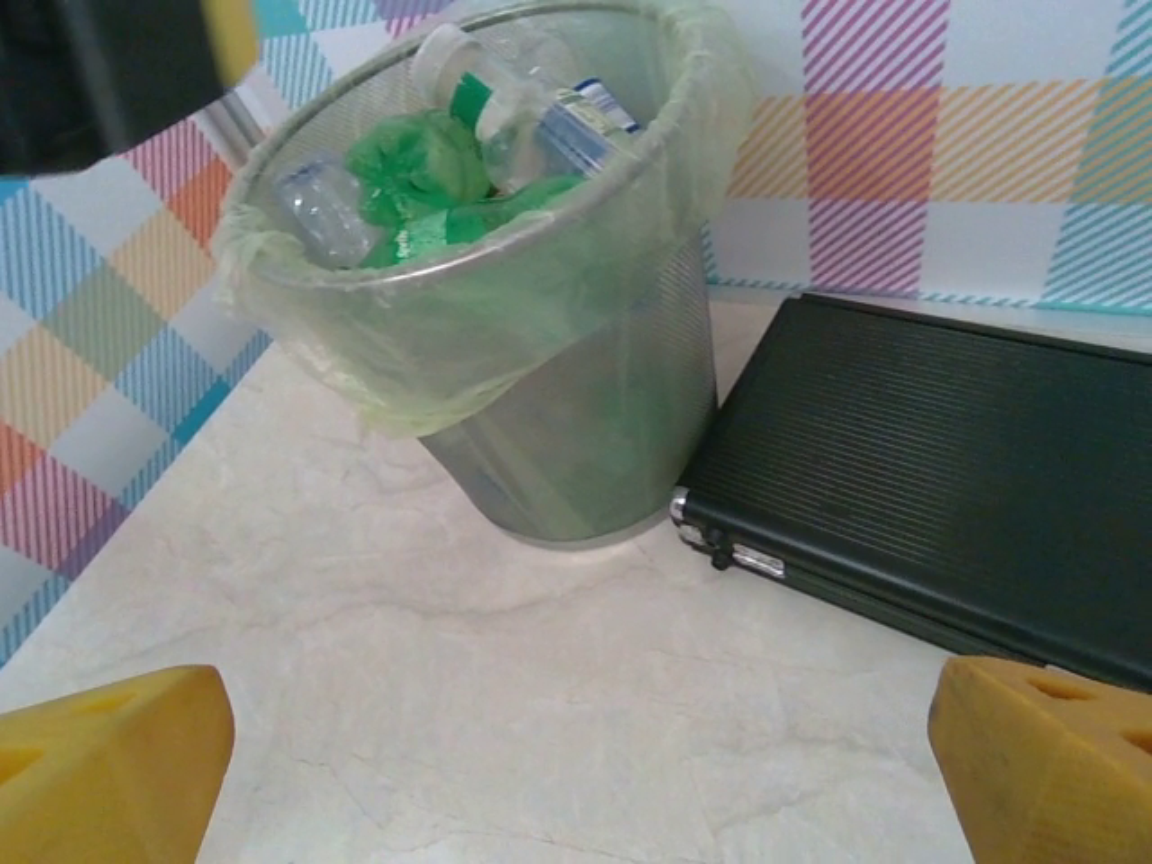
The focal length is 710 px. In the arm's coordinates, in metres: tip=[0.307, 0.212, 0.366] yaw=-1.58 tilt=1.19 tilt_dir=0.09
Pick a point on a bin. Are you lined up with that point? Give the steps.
Bin: pixel (576, 387)
Going straight down, the gripper lands: below the image
Offset right in the image ≈ -0.044 m
Offset up in the image ≈ 0.235 m
Image right, in the arm's axes = (cos(yaw), sin(yaw)) = (cos(-1.58), sin(-1.58)) = (-0.009, -1.000)
Image up, in the arm's axes = (-sin(yaw), cos(yaw)) = (1.000, -0.009)
Move = offset right * image right + offset up * image up = -0.044 * (-0.009, -1.000) + 0.235 * (1.000, -0.009) = (0.235, 0.042) m
Goal = tip + move = (0.307, 0.212) + (0.235, 0.042) = (0.542, 0.254) m
Length of the move = sqrt(0.235^2 + 0.042^2) = 0.239 m
Lined up (within 0.02 m)? 0.239 >= 0.02, so no
